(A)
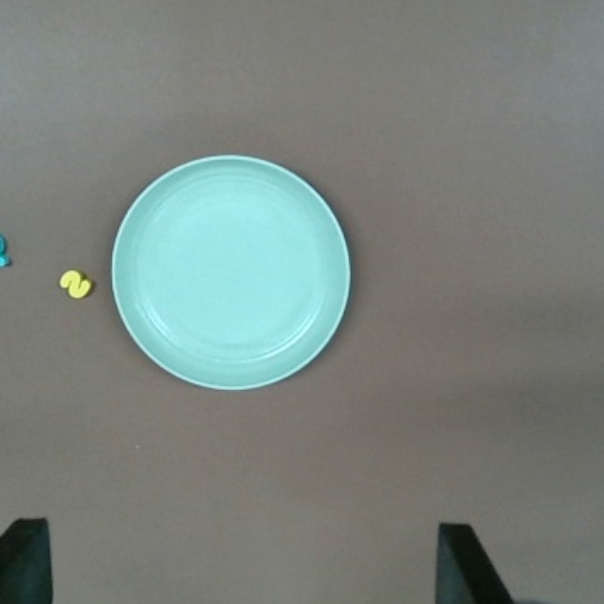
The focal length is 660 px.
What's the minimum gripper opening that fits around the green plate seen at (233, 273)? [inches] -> around 7.9 inches
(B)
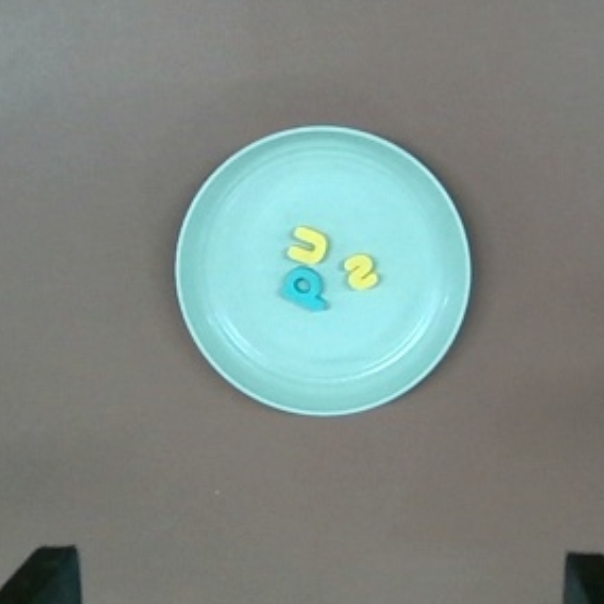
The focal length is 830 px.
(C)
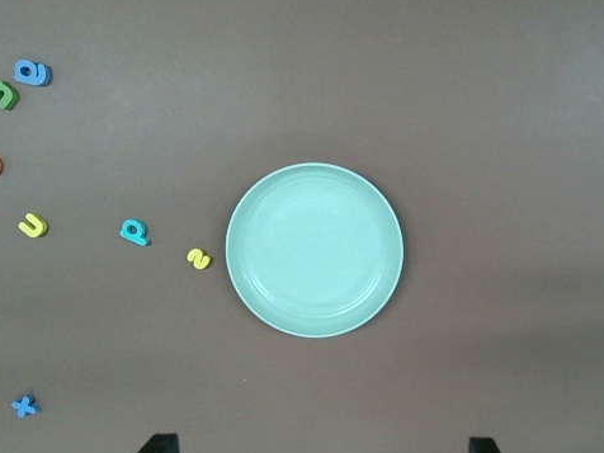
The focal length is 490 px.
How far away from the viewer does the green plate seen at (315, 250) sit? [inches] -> around 22.3 inches
